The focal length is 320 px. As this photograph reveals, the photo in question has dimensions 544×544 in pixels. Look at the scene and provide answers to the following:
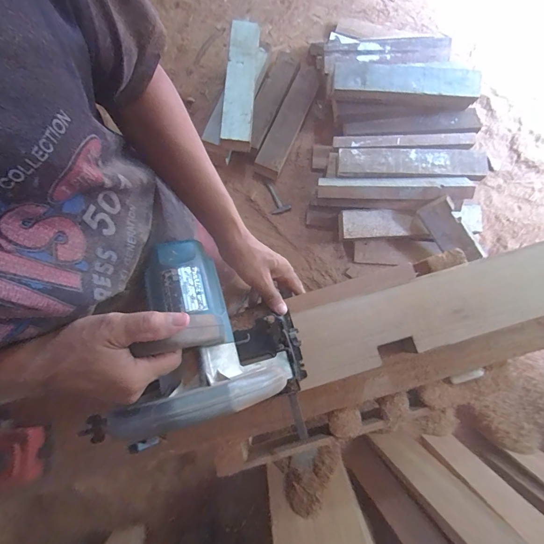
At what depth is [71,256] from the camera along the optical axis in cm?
29.0

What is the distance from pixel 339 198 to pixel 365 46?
656mm

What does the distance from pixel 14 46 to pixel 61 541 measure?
1388 mm

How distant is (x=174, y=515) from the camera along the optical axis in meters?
1.02

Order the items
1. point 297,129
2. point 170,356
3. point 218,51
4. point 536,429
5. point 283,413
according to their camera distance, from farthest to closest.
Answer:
point 218,51 → point 297,129 → point 536,429 → point 283,413 → point 170,356

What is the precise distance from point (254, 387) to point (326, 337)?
0.17 metres

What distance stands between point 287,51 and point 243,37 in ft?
0.94

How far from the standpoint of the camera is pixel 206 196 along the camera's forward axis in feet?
1.38

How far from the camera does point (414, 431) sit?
3.282 feet

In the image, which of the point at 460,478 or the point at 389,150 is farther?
the point at 389,150

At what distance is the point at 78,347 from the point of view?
276 mm

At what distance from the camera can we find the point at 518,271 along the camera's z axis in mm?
502

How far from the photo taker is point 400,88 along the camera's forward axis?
1158 millimetres

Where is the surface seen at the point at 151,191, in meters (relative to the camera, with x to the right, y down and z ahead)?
(-0.149, -0.100, 0.395)

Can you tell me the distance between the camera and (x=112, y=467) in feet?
3.40

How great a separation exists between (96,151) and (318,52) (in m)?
1.50

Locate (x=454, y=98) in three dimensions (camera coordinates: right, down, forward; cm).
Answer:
(67.1, -63.5, 116.8)

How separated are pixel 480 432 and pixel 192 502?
924 millimetres

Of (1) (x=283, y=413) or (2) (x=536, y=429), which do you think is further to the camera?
(2) (x=536, y=429)

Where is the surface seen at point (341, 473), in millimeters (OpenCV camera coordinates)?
(199, 573, 907)

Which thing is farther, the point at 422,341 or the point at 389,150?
the point at 389,150

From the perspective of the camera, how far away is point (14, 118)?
19.0cm

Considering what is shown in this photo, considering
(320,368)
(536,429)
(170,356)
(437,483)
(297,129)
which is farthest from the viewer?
(297,129)
